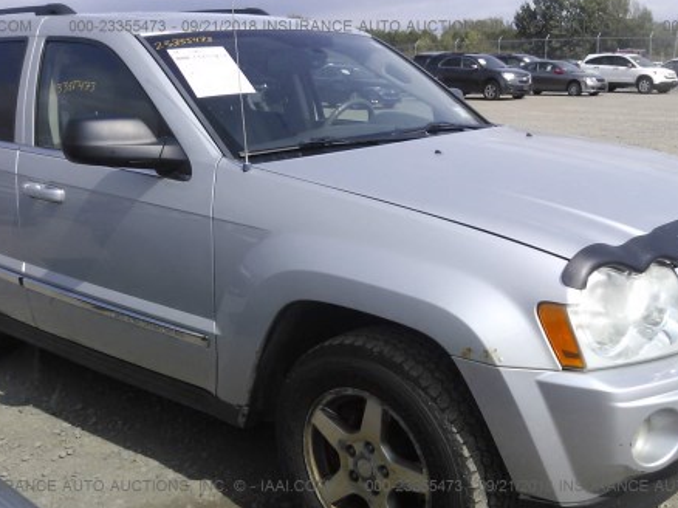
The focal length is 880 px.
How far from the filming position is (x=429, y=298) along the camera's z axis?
2489mm

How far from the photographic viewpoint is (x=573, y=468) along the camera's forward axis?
239cm

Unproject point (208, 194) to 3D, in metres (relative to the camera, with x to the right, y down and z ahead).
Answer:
(-0.46, -0.21, 3.11)

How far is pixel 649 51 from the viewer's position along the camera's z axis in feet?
154

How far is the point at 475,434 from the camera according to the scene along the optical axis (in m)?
2.52

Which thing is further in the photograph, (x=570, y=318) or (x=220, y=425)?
(x=220, y=425)

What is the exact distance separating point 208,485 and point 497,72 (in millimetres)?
26669

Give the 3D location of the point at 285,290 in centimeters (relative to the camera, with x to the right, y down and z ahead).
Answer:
(-17, 12, 284)

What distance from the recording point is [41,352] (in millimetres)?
5166

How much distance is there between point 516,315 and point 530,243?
0.21m

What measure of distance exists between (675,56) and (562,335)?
49.9 metres

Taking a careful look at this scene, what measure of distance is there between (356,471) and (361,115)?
1.56 metres

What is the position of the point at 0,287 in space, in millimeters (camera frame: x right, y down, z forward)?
(-1590, 158, 4151)

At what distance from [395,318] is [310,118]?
49.4 inches

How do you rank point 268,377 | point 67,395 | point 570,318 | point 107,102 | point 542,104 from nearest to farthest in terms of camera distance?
point 570,318
point 268,377
point 107,102
point 67,395
point 542,104

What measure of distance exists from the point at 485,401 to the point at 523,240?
0.46 meters

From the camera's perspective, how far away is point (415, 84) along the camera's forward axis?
4.24 meters

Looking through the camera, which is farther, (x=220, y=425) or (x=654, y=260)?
(x=220, y=425)

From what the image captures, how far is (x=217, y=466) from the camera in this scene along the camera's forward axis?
371cm

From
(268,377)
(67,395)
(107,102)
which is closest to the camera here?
(268,377)

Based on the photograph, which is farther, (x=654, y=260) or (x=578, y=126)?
(x=578, y=126)

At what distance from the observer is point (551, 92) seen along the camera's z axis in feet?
110

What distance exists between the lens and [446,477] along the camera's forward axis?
2.55 m
